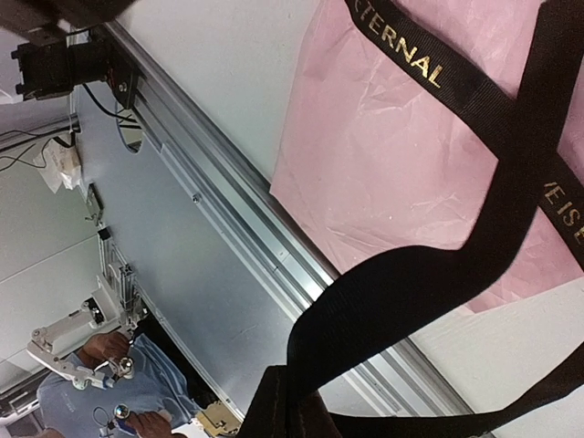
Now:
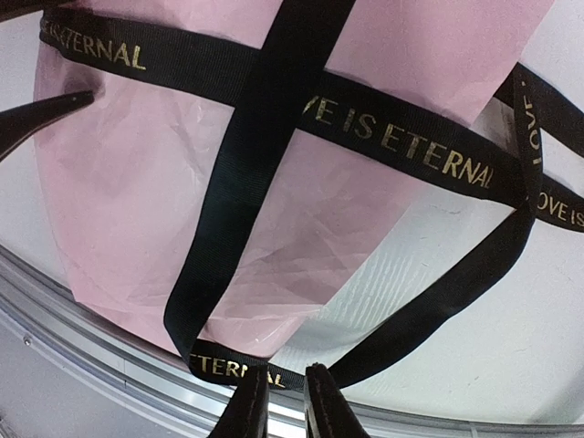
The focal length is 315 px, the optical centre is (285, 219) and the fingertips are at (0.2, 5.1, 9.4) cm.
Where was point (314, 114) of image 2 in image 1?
[546, 192]
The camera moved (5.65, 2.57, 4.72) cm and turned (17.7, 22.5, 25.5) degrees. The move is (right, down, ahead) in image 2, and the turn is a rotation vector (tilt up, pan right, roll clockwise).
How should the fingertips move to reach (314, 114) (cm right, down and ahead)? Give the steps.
In image 1: (546, 192)
Lens distortion: too large to triangulate
Depth by eye ≈ 11.6 cm
Right of the camera = (x - centre x) · depth / focal length = (314 - 285) · 11.6 / 315 = 1.1 cm
Down from the camera = (y - centre y) · depth / focal length = (114 - 219) · 11.6 / 315 = -3.9 cm
Offset = (right, down, depth) - fingertips = (1.1, -3.9, 11.6) - (0.2, 5.1, 9.4) = (0.9, -9.0, 2.2) cm
Between the fingers? no
